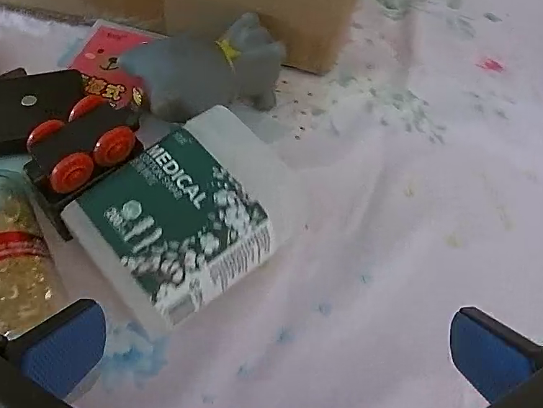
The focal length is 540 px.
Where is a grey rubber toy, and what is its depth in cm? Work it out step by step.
Position in the image: (187, 74)
Edge pixels: (145, 94), (284, 53)
Apparent size = √((284 - 145)² + (94 - 53)²) = 145 px
True size ≈ 6.9 cm
Distance from the camera = focal length · true size / apparent size = 540 · 6.9 / 145 = 25.7 cm
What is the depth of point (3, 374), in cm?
7.4
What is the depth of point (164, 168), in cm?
20.7
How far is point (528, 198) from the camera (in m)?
0.269
